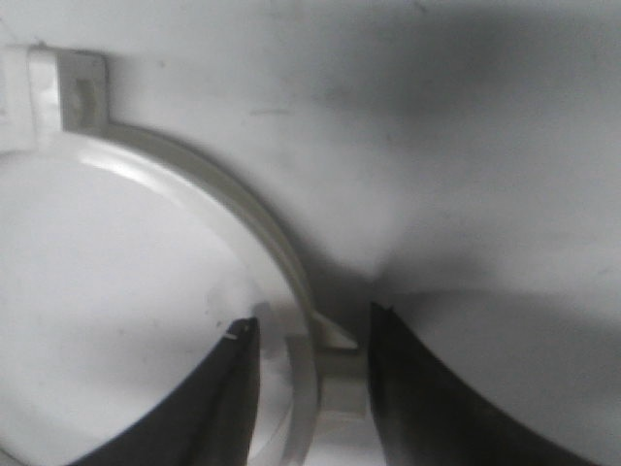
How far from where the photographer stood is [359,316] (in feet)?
0.421

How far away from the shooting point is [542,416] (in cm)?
13.3

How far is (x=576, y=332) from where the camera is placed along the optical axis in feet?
0.414

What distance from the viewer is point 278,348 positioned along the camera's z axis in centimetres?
13.2

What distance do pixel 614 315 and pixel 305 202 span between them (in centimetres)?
8.5

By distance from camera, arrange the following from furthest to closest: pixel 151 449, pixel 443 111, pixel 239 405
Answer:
pixel 443 111 > pixel 239 405 > pixel 151 449

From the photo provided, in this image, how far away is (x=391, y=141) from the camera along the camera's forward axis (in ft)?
0.381

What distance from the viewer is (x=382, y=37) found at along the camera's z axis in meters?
0.110

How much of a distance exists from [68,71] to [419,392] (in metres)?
0.094

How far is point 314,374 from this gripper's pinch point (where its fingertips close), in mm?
6

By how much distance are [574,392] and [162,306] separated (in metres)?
0.115

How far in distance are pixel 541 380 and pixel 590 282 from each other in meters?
0.030

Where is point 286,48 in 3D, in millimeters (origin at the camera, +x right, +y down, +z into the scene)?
(-5, -41, 112)

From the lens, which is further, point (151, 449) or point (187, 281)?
point (187, 281)

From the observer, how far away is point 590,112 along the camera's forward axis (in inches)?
4.41

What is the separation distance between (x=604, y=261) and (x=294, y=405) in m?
0.086

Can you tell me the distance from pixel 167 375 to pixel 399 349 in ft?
0.244

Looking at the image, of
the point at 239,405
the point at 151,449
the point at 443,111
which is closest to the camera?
the point at 151,449

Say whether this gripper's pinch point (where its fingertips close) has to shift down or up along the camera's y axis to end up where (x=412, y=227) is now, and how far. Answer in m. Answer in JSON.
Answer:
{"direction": "up", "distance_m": 0.030}

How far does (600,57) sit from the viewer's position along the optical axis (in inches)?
4.28

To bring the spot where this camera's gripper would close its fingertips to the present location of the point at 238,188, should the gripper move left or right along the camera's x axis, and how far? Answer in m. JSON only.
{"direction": "left", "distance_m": 0.020}

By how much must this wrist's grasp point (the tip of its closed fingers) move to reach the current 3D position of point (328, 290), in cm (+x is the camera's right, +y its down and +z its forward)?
(0.3, -1.4, 1.1)

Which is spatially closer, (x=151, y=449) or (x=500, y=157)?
(x=151, y=449)

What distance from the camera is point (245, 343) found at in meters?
0.098

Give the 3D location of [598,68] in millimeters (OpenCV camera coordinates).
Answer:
(66, -35, 109)

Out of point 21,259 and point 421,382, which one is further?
point 21,259

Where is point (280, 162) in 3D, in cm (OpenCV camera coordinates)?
(-0.7, -1.5, 11.9)
